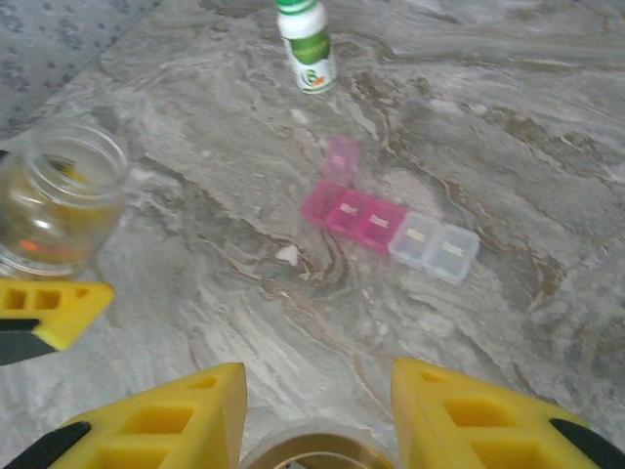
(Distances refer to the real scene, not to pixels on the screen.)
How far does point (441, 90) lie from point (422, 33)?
0.111 metres

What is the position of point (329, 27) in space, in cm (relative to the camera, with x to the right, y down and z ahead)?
(2.1, -28.2, 51.6)

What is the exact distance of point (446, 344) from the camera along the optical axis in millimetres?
262

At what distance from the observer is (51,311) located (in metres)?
0.177

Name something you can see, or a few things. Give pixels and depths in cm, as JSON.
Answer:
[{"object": "vial", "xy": [59, 200], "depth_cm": 15.2}]

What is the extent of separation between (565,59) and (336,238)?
0.301m

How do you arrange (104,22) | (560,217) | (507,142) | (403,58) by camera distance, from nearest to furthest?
(560,217) < (507,142) < (403,58) < (104,22)

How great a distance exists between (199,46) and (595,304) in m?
0.585

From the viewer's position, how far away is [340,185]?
1.171ft

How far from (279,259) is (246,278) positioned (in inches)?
1.30

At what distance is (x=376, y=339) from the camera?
0.276m

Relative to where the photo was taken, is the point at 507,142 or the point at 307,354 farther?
the point at 507,142

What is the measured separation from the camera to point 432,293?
0.934 ft

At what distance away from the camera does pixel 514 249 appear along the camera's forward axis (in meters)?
0.287

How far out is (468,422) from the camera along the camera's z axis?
7.2cm

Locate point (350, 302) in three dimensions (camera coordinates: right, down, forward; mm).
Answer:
(28, 52, 296)

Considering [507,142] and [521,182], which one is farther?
[507,142]

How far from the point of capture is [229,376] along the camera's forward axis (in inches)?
3.20
